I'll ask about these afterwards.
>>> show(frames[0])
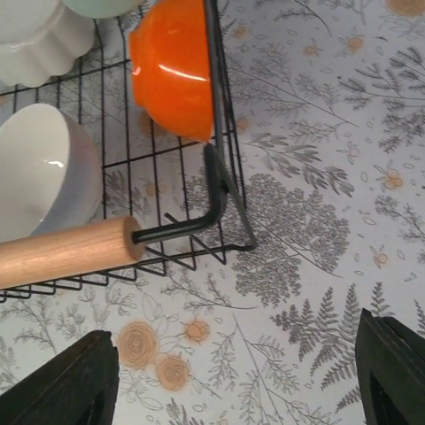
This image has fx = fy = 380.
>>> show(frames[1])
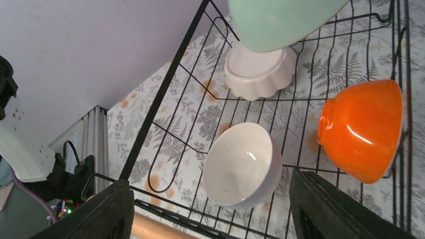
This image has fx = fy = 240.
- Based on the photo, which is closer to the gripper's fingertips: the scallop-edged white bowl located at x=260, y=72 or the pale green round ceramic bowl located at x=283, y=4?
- The pale green round ceramic bowl
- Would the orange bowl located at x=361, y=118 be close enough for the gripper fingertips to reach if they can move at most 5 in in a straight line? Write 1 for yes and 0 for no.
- 0
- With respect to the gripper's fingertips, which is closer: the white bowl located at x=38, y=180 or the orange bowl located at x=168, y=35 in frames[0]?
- The orange bowl
